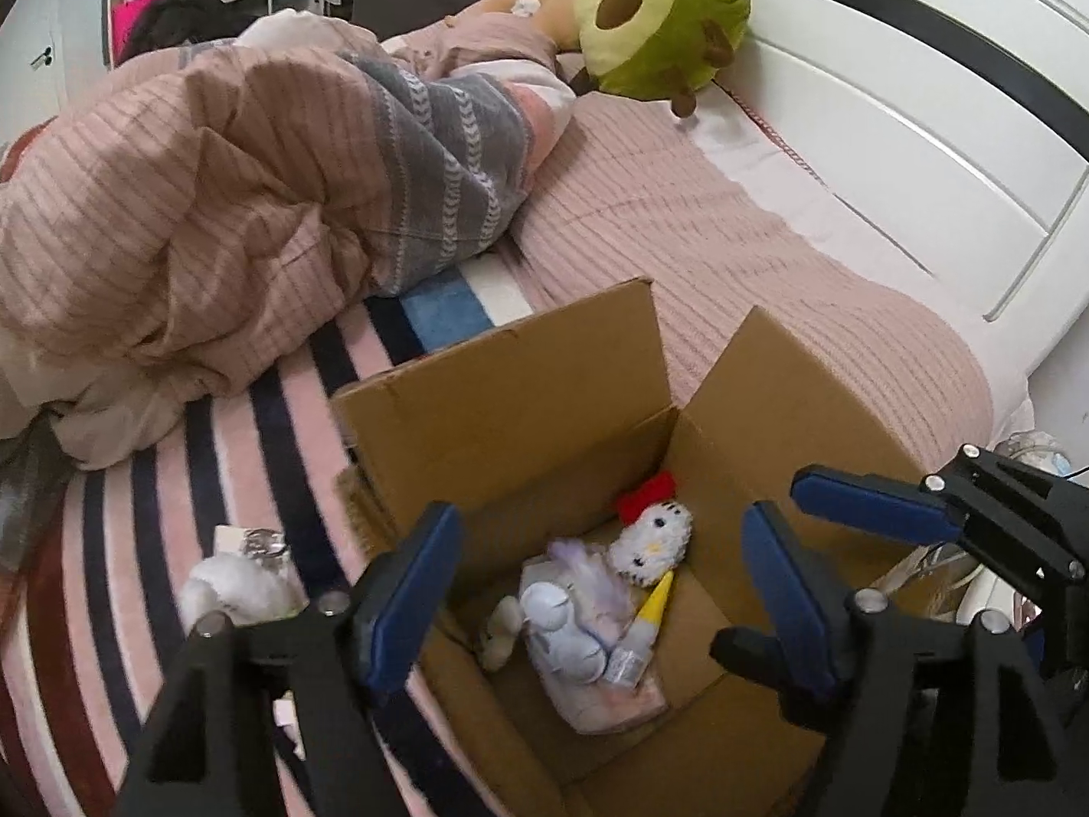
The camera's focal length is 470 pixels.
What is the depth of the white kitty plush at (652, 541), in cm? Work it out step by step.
Real span ≈ 3.7 cm
Edge pixels: (633, 521), (676, 566)
Span in pixels = √((676 − 633)² + (566 − 521)²) = 62 px
Distance = focal length × real span / span in pixels = 470 × 3.7 / 62 = 28.0 cm
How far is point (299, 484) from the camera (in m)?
0.275
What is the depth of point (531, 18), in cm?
70.0
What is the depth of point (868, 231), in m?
0.479
